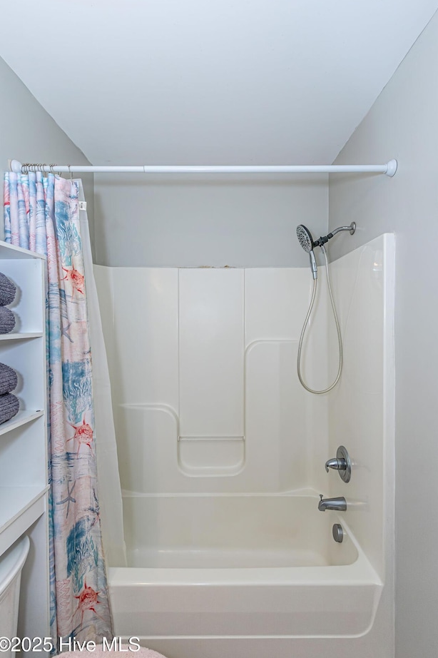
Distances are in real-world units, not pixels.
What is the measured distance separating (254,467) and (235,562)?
21.5 inches

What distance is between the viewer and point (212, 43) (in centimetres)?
134

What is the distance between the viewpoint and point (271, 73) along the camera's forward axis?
1490mm

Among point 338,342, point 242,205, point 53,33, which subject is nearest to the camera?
point 53,33

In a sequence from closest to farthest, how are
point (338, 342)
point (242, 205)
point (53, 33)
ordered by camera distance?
point (53, 33) → point (338, 342) → point (242, 205)

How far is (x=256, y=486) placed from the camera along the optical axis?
242 centimetres

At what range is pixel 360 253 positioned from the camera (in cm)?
176

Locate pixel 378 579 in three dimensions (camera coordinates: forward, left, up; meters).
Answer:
(1.51, -0.62, -0.96)

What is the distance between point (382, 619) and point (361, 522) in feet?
1.13

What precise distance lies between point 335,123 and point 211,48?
769 mm

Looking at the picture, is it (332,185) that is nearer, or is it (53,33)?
(53,33)

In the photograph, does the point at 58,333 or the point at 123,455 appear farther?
the point at 123,455

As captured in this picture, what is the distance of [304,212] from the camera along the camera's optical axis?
2.52 m

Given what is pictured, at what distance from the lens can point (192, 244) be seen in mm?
2519

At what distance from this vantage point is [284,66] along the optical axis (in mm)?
1450

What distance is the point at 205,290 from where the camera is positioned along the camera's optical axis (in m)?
2.43

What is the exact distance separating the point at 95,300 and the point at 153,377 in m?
0.90

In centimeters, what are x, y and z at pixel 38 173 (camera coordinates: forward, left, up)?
(144, 65, 56)

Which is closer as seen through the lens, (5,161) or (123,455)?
(5,161)

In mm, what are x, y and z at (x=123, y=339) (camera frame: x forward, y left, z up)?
(2435, 589, -64)

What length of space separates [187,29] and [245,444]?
6.69 ft

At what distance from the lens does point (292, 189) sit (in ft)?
8.21

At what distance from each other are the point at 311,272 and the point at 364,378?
2.89 feet
